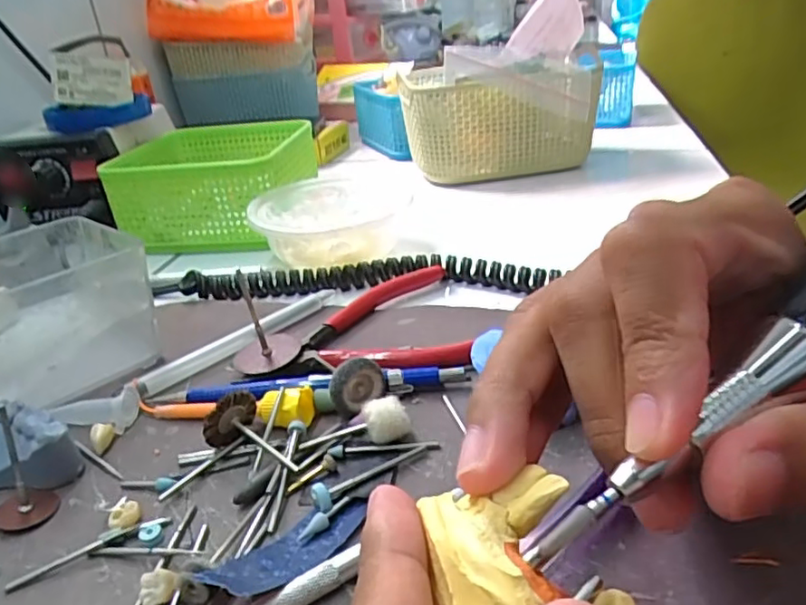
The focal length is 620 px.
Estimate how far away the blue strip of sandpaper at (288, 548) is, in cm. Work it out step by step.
Opposite edges: (205, 585), (366, 503)
Physical size ≈ 5.7 cm
Apparent size = sqrt((366 - 205)^2 + (585 - 503)^2) = 181 px
Depth = focal length * physical size / apparent size = 620 * 5.7 / 181 = 19.5 cm
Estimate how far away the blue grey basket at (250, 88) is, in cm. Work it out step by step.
Opposite edges: (171, 82), (316, 81)
Physical size ≈ 16.9 cm
Apparent size = sqrt((316 - 171)^2 + (82 - 81)^2) = 145 px
Depth = focal length * physical size / apparent size = 620 * 16.9 / 145 = 72.3 cm
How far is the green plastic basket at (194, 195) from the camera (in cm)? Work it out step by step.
Opposite edges: (101, 185), (318, 168)
Physical size ≈ 17.1 cm
Apparent size = sqrt((318 - 101)^2 + (185 - 168)^2) = 218 px
Depth = focal length * physical size / apparent size = 620 * 17.1 / 218 = 48.6 cm
